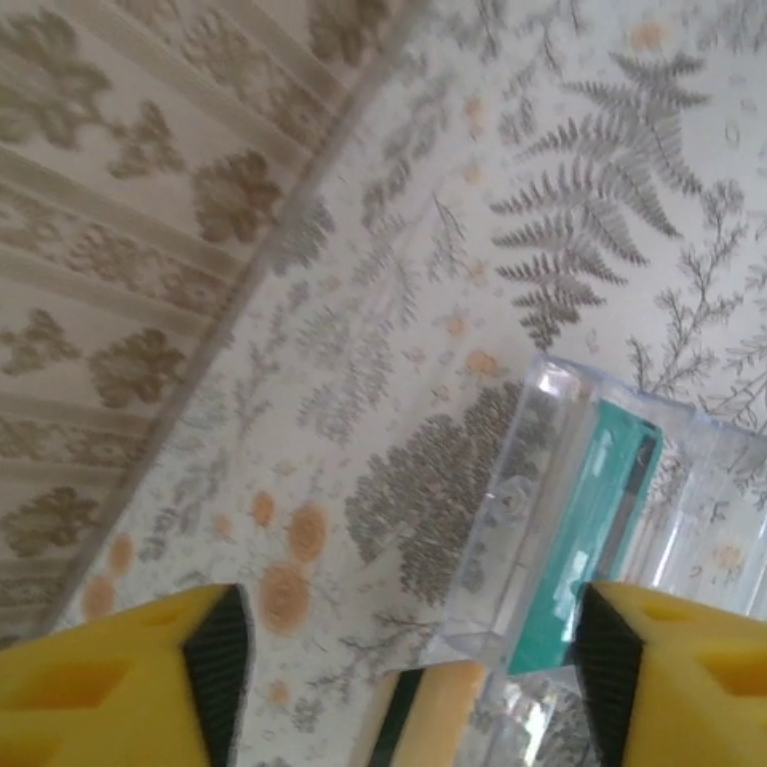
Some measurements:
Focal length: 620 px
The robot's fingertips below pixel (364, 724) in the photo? No.
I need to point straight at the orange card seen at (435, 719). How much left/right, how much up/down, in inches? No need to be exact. 0 inches to the right and 5 inches down, then it's aligned.
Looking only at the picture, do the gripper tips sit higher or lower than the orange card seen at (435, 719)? The gripper tips are higher in the picture.
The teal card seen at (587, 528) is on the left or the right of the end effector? Right, that's it.
